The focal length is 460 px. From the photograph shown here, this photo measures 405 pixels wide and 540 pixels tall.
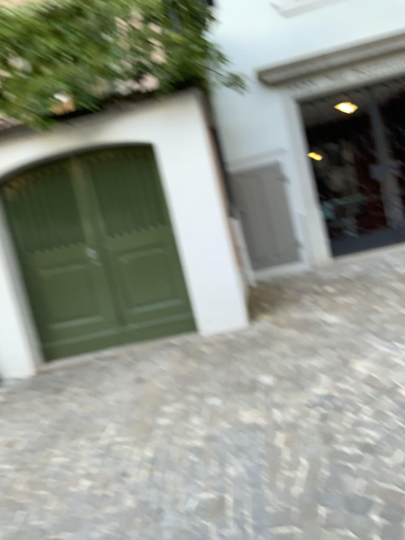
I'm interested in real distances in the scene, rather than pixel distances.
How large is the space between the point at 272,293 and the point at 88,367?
1.91m

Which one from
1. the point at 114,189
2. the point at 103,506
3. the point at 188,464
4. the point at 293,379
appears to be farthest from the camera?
the point at 114,189

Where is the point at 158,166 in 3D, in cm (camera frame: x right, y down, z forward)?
(-38, -86, 403)

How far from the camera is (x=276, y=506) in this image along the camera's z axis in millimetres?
1850

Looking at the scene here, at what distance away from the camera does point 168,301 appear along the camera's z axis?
4.32 meters

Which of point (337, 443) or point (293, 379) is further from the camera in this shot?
point (293, 379)

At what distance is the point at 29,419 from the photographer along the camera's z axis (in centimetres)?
319

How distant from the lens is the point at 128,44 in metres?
3.62

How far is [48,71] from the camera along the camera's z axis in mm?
3715

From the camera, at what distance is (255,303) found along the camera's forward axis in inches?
173

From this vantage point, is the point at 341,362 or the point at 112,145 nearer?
the point at 341,362

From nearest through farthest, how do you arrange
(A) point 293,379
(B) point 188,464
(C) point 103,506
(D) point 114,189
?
(C) point 103,506
(B) point 188,464
(A) point 293,379
(D) point 114,189

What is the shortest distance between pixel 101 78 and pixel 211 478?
318 centimetres

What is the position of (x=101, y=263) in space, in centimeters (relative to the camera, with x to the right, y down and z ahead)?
(-95, 0, 434)

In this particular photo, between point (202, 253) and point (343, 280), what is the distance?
1414mm

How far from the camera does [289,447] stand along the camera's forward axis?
7.15 feet

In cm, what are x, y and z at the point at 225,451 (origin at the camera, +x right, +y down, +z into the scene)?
(12, 93, 227)

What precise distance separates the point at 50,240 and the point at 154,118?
4.98 feet

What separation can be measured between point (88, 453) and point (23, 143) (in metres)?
2.75

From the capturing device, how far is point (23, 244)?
4.37 metres

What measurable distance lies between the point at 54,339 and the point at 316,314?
2.50 metres

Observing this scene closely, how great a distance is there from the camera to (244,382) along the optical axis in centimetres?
291

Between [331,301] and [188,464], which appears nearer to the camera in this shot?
[188,464]
